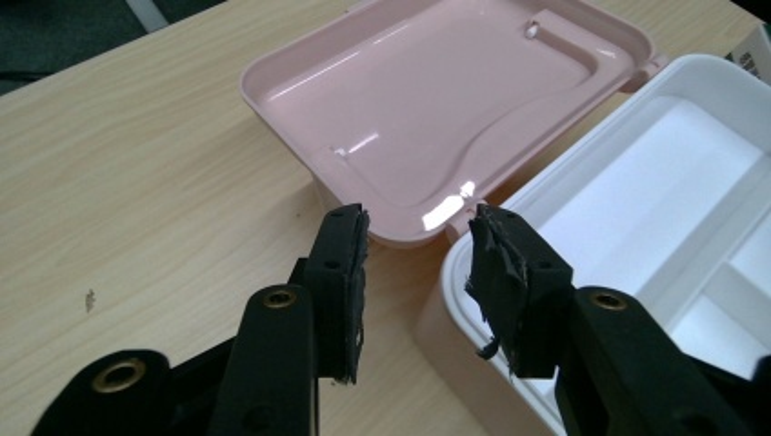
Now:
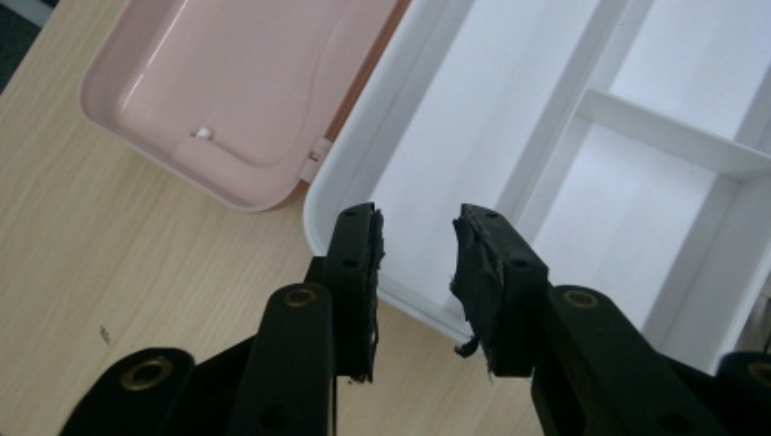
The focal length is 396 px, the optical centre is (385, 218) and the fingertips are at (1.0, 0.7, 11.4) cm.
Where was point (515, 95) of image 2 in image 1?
[641, 242]
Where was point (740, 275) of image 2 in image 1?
out of view
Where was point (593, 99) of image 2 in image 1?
[723, 272]
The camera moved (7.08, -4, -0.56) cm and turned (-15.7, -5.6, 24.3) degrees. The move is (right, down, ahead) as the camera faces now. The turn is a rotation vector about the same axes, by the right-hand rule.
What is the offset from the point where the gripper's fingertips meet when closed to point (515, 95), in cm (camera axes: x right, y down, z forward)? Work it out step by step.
In image 1: (641, 242)
Lens distortion: small
Without the rotation = (641, 242) rotated by (15.7, 5.6, -24.3) degrees = (678, 0)
Disparity in x = 678 - 515 = 163 px
Pixels from centre = 678 - 385 = 293 px
Depth = (focal length × move right - pixels from centre × move ahead) / disparity = (396 × 7.08 - 293 × (-0.56)) / 163 = (2803.68 - (-164.08)) / 163 = 2967.76 / 163 = 18.2 cm
Right of the camera = (x - centre x) × depth / focal length = (515 - 385) × 18.2 / 396 = 6.0 cm
Down from the camera = (y - centre y) × depth / focal length = (95 - 218) × 18.2 / 396 = -5.7 cm
Offset = (right, down, depth) - fingertips = (6.0, -5.7, 18.2) - (1.0, 0.7, 11.4) = (5.0, -6.4, 6.8) cm
Would closing now pinch that exact spot? no
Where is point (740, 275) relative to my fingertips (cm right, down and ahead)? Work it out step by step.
In image 1: out of view, so can't triangulate
Depth by eye ≈ 14.0 cm
Right of the camera ≈ 12.7 cm
Down from the camera ≈ 2.0 cm
Offset = (right, down, depth) - fingertips = (12.7, 2.0, 14.0) - (1.0, 0.7, 11.4) = (11.7, 1.3, 2.6) cm
Would closing now pinch that exact spot? no
